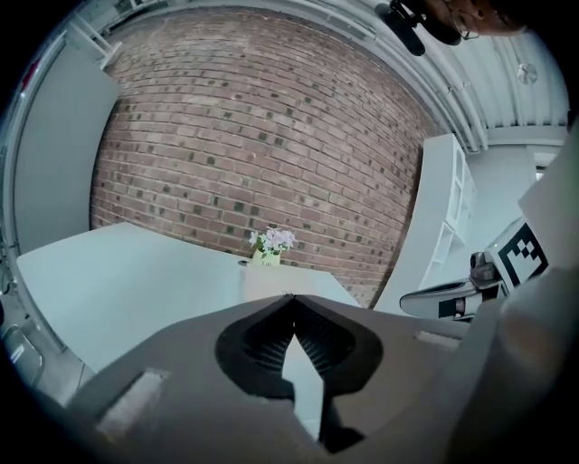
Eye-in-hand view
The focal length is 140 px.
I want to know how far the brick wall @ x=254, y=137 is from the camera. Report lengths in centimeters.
54.7

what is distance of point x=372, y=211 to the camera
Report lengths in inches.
30.7

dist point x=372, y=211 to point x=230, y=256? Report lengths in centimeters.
84.5

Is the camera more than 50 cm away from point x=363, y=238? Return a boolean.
true

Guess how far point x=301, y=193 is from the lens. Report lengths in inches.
25.8

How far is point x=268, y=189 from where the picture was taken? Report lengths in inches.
24.2

